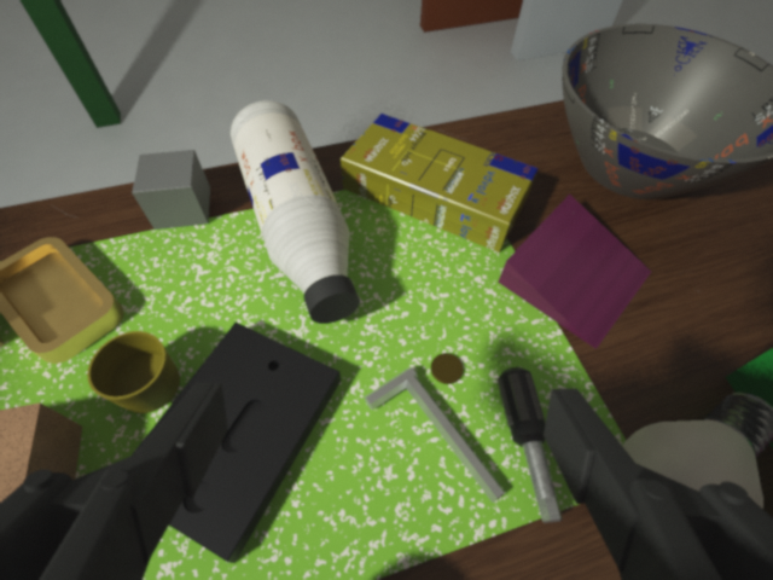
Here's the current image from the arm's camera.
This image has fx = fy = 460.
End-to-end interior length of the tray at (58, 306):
7 cm
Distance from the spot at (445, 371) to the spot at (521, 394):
5 cm
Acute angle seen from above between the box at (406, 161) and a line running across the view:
28 deg
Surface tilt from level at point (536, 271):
18 deg
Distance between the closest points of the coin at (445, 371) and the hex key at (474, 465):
1 cm
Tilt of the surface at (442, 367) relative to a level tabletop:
0 deg
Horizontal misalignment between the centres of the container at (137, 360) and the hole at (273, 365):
7 cm
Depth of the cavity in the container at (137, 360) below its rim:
2 cm
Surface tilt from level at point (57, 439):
90 deg
